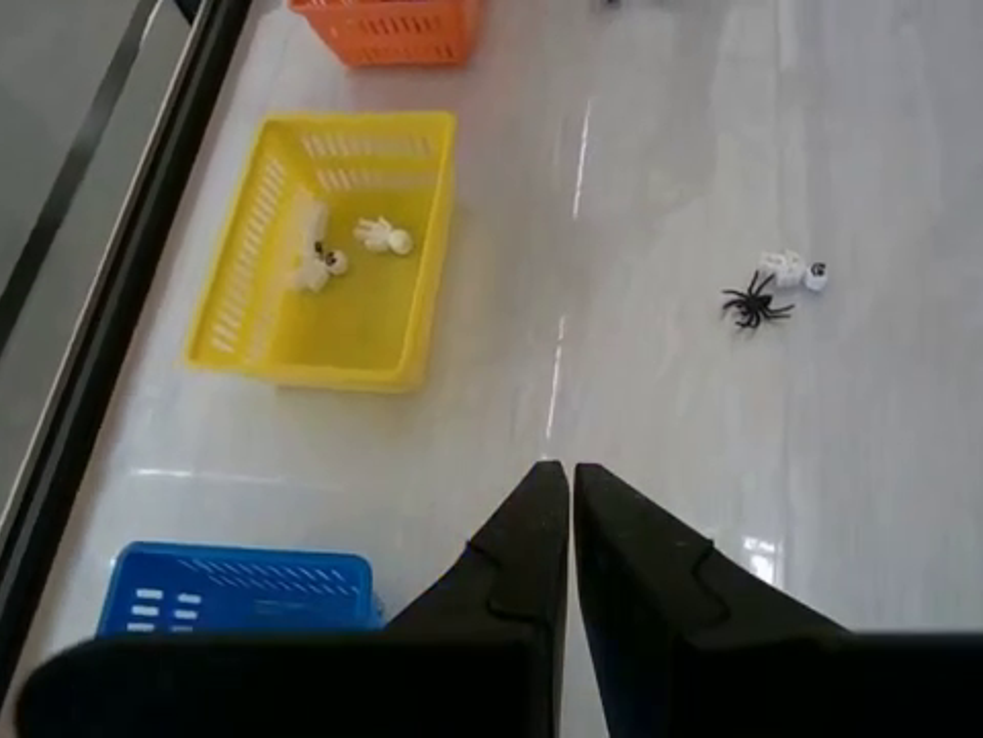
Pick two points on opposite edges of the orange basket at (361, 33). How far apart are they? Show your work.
Actual span: about 10.0 cm
Opposite edges: (318, 33), (476, 33)
Span in pixels = 476 - 318 = 158 px
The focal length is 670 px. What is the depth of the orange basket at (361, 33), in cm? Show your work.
Depth = focal length * actual span / span in pixels = 670 * 10.0 / 158 = 42.4 cm
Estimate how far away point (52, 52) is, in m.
1.894
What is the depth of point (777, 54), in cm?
40.0
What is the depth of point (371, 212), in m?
0.397
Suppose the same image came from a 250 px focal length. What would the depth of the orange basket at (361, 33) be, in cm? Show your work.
Depth = focal length * actual span / span in pixels = 250 * 10.0 / 158 = 15.8 cm
